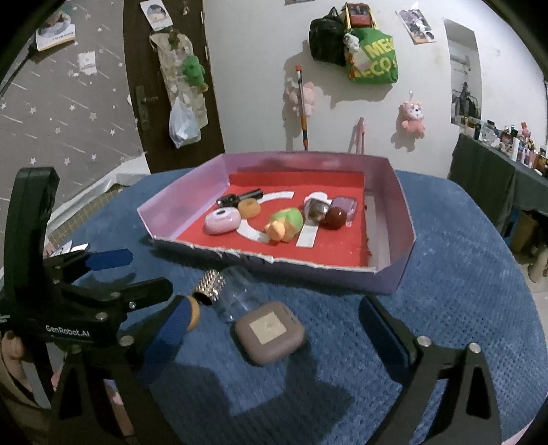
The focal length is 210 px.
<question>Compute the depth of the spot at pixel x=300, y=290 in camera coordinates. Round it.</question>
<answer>20 cm</answer>
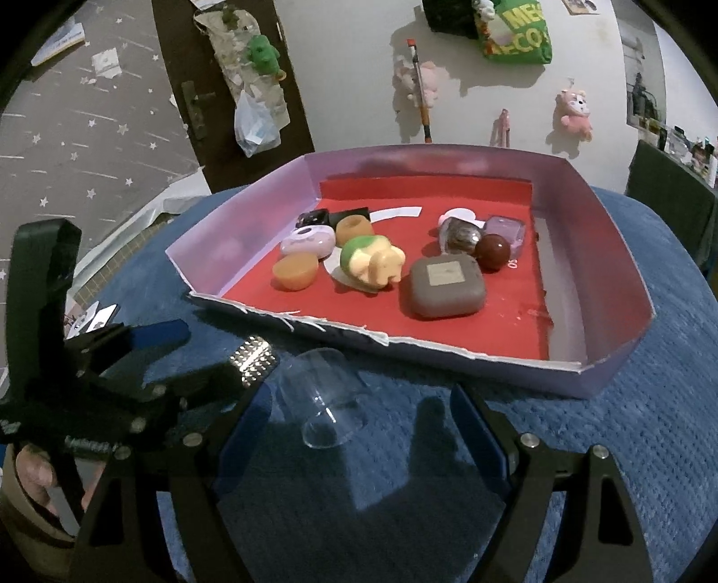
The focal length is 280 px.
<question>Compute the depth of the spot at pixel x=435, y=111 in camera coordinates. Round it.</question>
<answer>104 cm</answer>
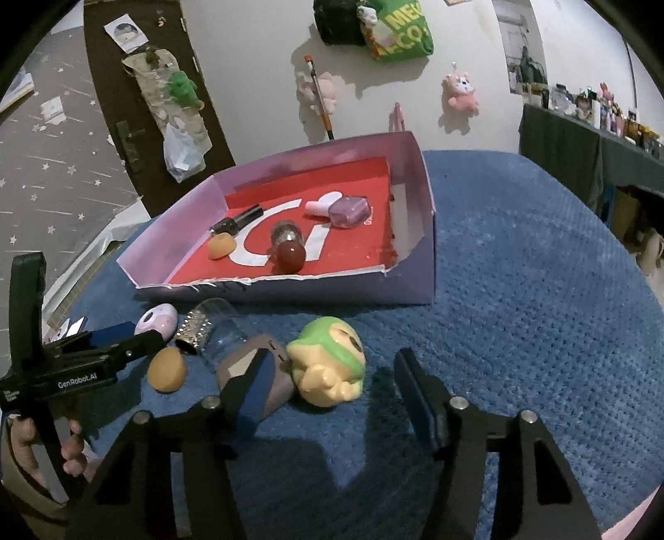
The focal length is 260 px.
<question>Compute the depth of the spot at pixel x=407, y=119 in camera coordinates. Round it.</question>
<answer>112 cm</answer>
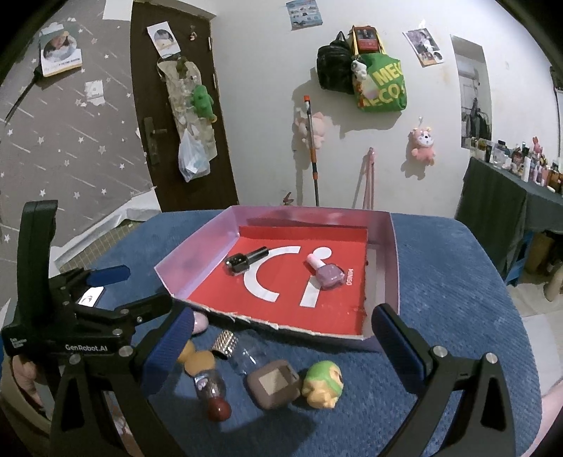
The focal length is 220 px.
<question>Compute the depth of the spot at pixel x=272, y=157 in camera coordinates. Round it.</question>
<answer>150 cm</answer>
